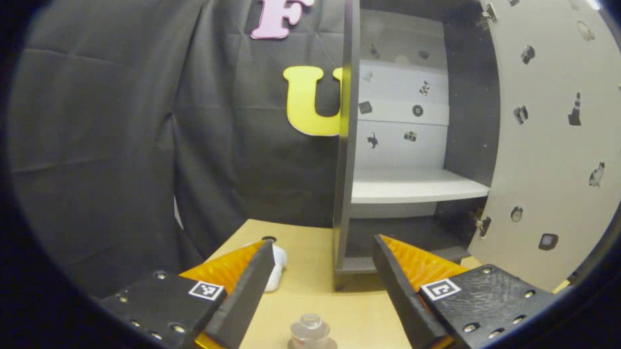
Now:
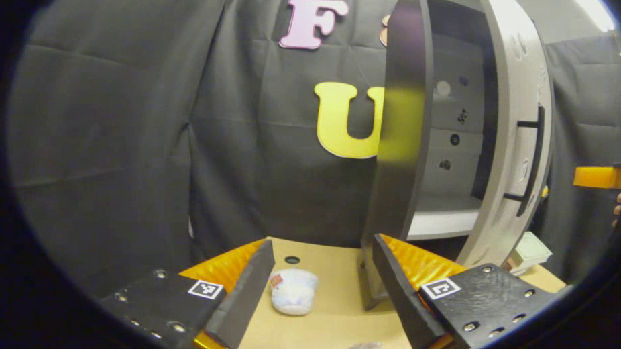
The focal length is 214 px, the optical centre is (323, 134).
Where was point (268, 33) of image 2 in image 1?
[241, 27]
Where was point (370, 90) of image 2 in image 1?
[335, 71]
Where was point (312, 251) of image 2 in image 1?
[286, 230]
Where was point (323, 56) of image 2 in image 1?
[291, 44]
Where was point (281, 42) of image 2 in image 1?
[253, 34]
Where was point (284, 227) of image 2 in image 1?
[259, 204]
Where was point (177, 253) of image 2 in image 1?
[163, 233]
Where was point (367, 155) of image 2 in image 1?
[335, 132]
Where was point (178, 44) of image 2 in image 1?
[161, 42]
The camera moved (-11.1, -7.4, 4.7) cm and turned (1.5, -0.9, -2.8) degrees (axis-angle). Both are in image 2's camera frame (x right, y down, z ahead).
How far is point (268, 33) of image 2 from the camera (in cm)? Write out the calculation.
Same point in image 1: (241, 27)
Lens distortion: too large to triangulate
Estimated depth ~ 84.1 cm
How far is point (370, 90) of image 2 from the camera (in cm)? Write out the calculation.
Same point in image 1: (335, 71)
Lens distortion: too large to triangulate
Estimated depth ~ 82.7 cm
